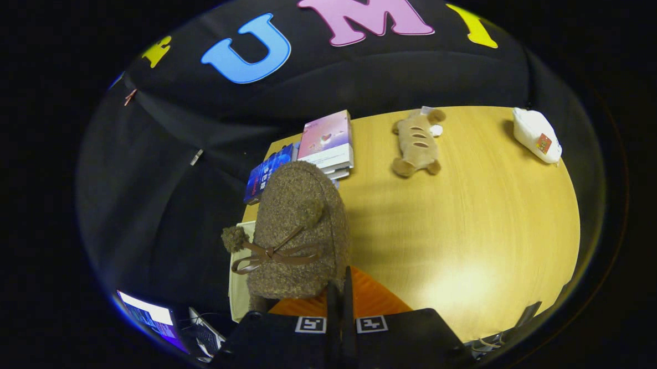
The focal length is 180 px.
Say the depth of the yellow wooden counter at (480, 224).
About 11.0 in
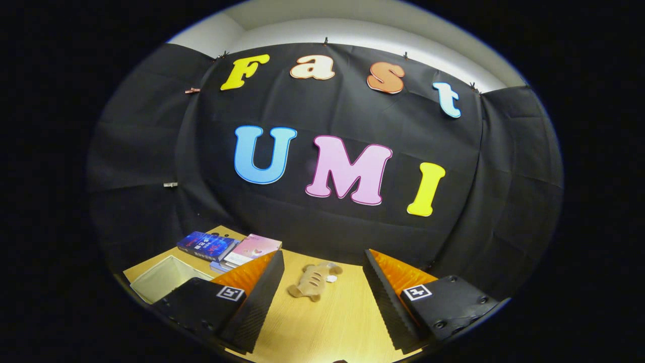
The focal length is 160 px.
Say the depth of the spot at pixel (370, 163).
About 28.6 in
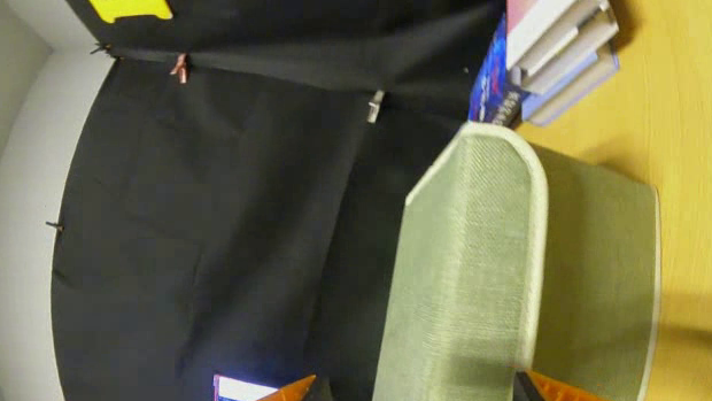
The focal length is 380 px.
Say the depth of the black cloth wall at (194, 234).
About 44.7 in
